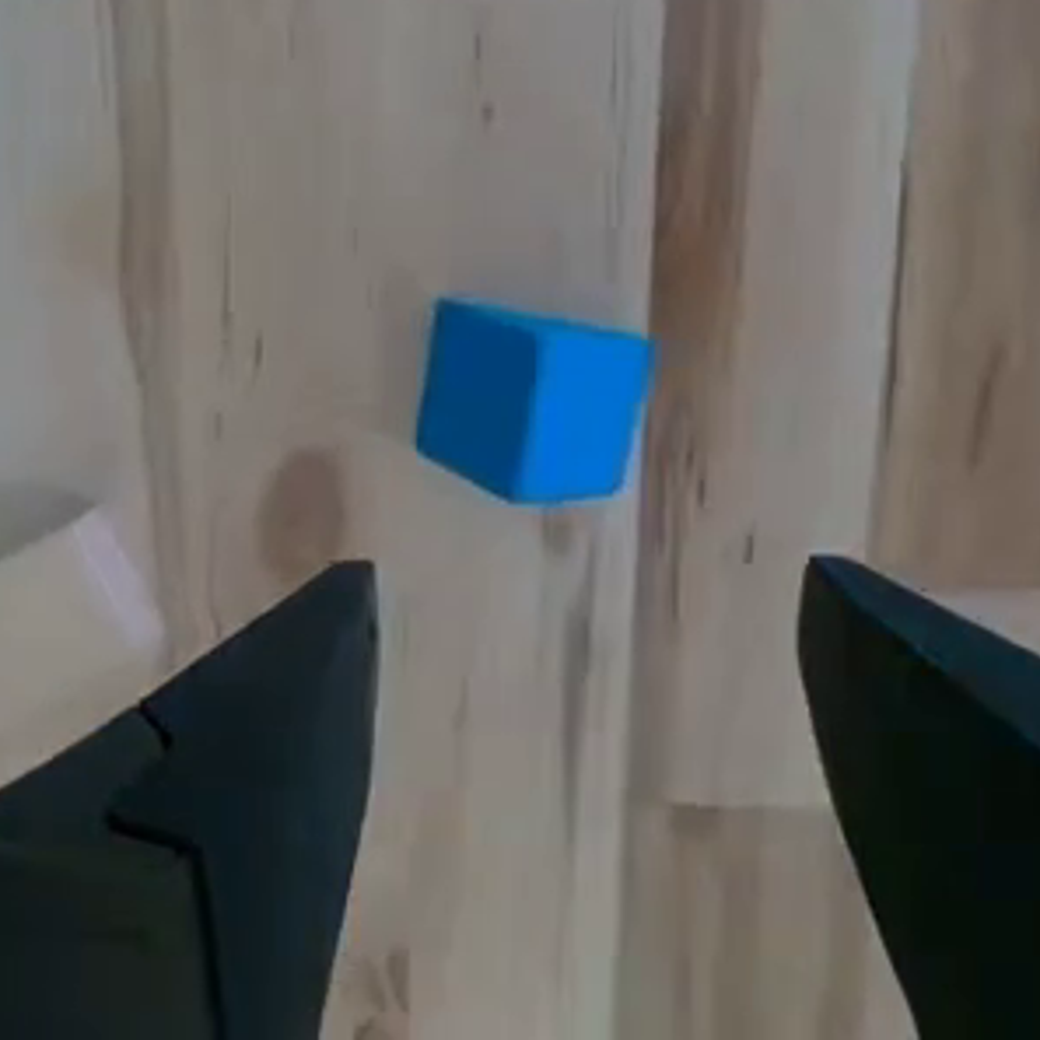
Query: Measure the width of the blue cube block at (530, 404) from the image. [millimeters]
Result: That'd be about 39 mm.
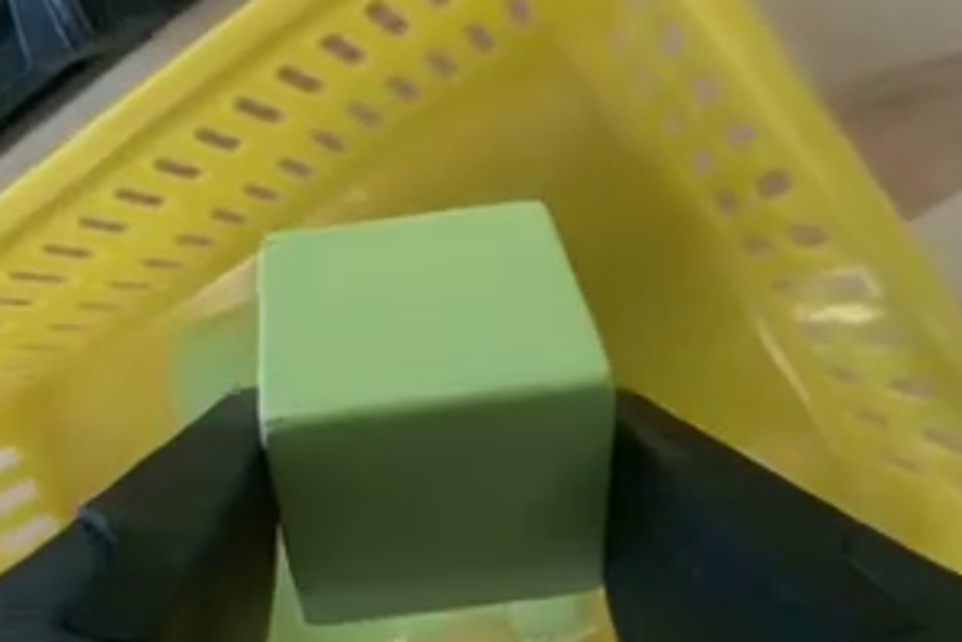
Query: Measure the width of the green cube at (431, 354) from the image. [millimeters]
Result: That'd be about 30 mm.
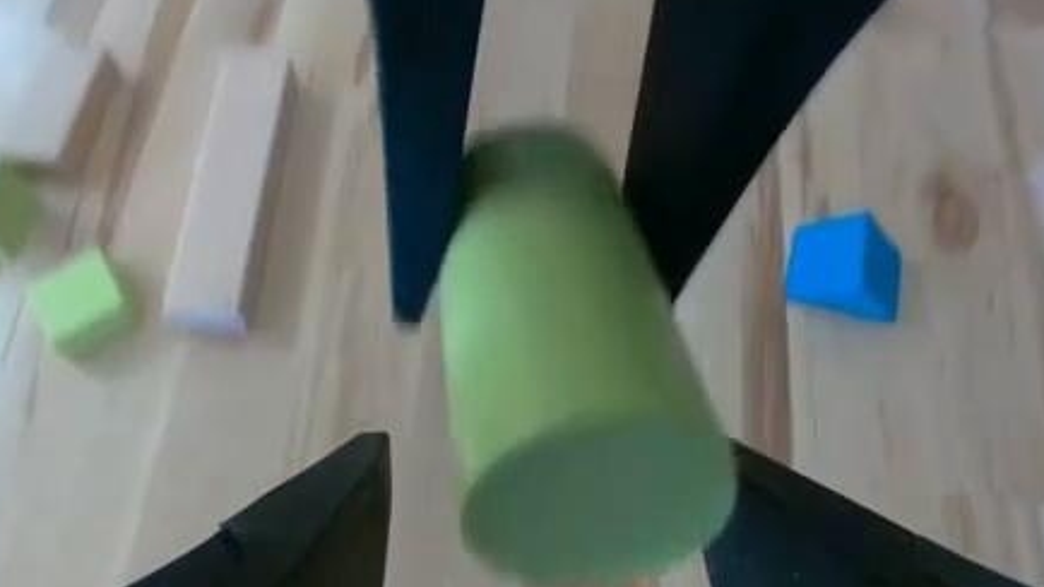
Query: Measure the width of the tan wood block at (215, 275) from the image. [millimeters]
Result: That'd be about 33 mm.
